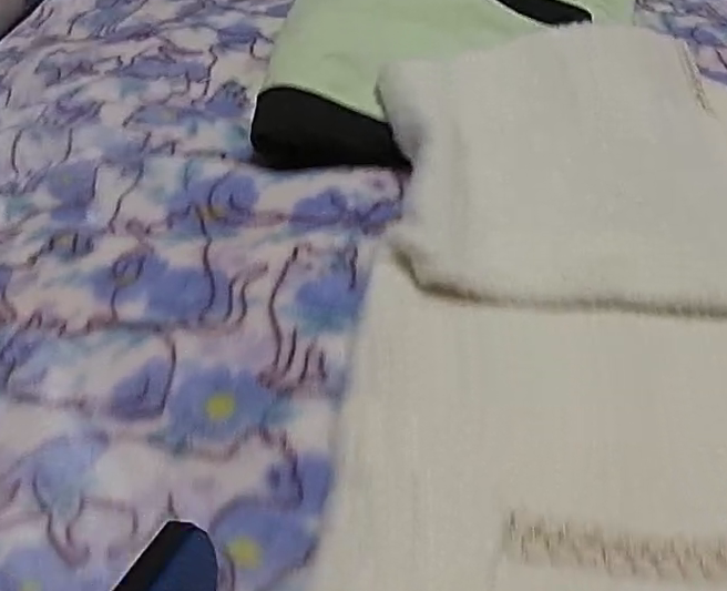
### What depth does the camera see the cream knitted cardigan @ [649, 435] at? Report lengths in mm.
266

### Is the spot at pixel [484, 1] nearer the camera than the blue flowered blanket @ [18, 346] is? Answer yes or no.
no

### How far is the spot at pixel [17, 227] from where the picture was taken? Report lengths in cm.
41.6

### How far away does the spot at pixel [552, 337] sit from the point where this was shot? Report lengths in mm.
309

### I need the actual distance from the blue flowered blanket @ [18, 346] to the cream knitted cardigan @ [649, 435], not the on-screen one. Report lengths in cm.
32.1

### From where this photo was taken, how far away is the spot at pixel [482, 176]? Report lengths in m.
0.377

